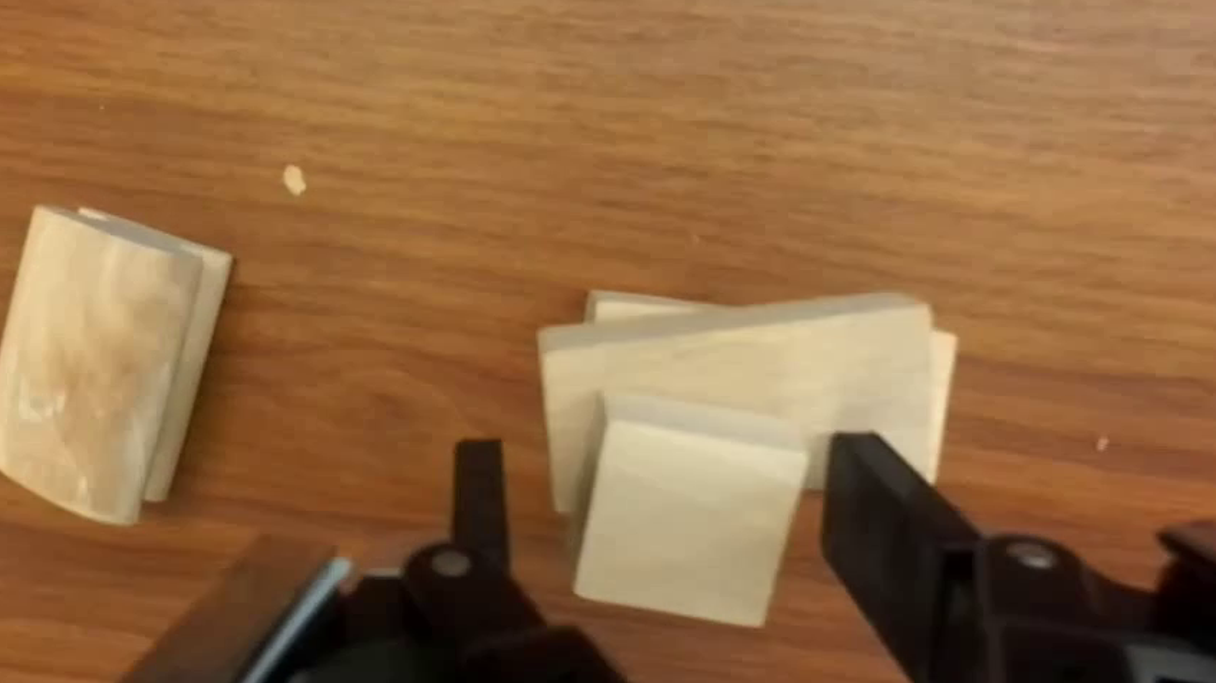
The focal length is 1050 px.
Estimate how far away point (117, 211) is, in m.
0.224
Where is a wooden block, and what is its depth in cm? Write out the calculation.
Location: (695, 475)
Edges: (672, 611), (708, 407)
Span in the image = sqrt((708 - 672)**2 + (611 - 407)**2) = 207 px
Real span ~ 3.7 cm
Distance from the camera = focal length * real span / span in the image = 1050 * 3.7 / 207 = 18.8 cm
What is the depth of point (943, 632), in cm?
12.7
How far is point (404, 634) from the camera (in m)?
0.118
